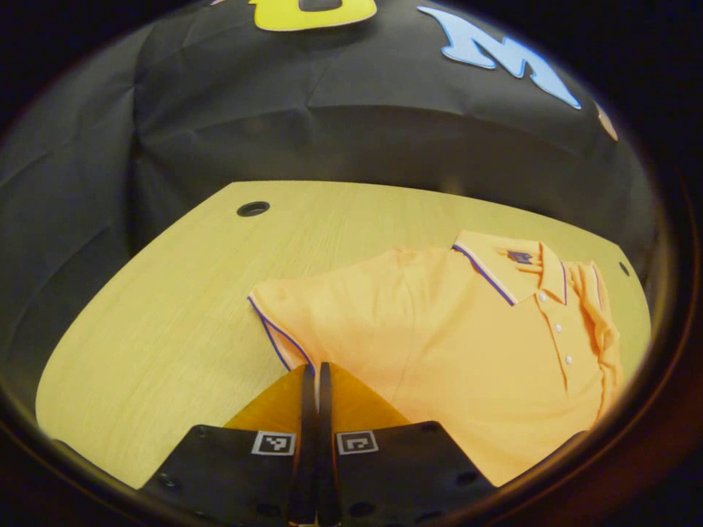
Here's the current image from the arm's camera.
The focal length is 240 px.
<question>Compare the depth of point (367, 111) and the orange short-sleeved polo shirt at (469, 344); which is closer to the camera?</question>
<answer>The orange short-sleeved polo shirt at (469, 344)</answer>
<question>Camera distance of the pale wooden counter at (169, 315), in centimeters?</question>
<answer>17.9 cm</answer>
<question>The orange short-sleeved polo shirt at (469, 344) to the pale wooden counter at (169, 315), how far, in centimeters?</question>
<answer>28.7 cm</answer>
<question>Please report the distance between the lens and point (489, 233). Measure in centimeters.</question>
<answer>32.3 cm</answer>
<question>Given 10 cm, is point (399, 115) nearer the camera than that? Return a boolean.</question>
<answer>False</answer>
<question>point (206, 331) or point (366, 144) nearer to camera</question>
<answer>Point (206, 331)</answer>
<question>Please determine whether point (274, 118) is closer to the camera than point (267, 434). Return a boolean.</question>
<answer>False</answer>
